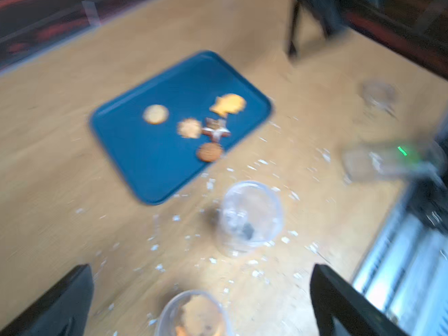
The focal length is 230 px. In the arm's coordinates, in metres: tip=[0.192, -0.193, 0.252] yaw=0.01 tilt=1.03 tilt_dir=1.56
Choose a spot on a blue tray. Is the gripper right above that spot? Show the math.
Blue tray: at (139, 146)
Where the gripper would land: (190, 292)
Offset right in the picture ~ -0.092 m
Offset up in the picture ~ 0.206 m
Picture right, in the arm's axes = (cos(yaw), sin(yaw)) = (cos(0.01), sin(0.01)) = (1.000, 0.010)
Picture up, in the arm's axes = (-sin(yaw), cos(yaw)) = (-0.010, 1.000)
Move = offset right * picture right + offset up * picture up = -0.092 * (1.000, 0.010) + 0.206 * (-0.010, 1.000) = (-0.094, 0.205) m
Goal = tip + move = (0.192, -0.193) + (-0.094, 0.205) = (0.098, 0.012) m
Distance to move = sqrt((-0.094)**2 + 0.205**2) = 0.226 m
Lined up (within 0.02 m)? 0.226 >= 0.02, so no
